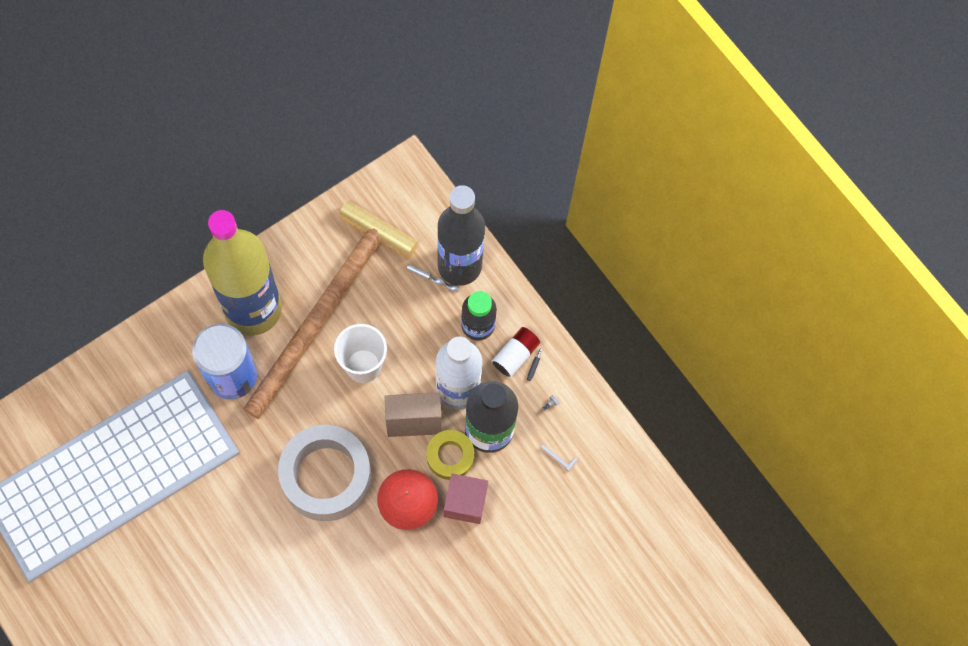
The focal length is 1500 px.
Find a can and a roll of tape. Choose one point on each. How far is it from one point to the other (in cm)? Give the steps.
Can: at (224, 361), depth ≈ 182.7 cm
Roll of tape: at (444, 441), depth ≈ 190.9 cm
Difference in the image plane ≈ 28.6 cm
Depth difference = 190.9 − 182.7 = 8.2 cm
Distance = √(difference in the image plane² + depth difference²) = √(28.6² + 8.2²) = 29.8 cm
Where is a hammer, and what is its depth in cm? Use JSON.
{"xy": [330, 298], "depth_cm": 195.8}
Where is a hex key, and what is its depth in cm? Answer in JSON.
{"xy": [559, 459], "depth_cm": 192.0}
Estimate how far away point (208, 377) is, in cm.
185.1
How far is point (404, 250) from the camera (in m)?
1.99
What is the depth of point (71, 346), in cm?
285.9
